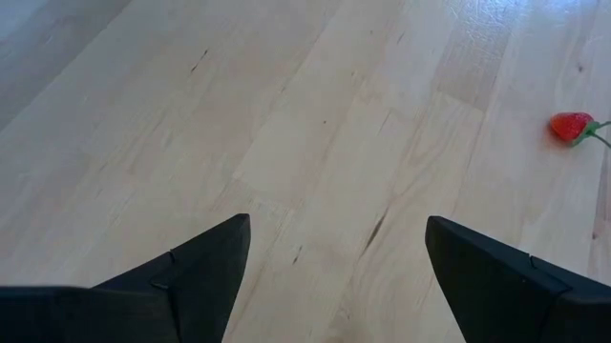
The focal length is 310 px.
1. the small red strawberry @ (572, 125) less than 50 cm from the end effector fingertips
Yes
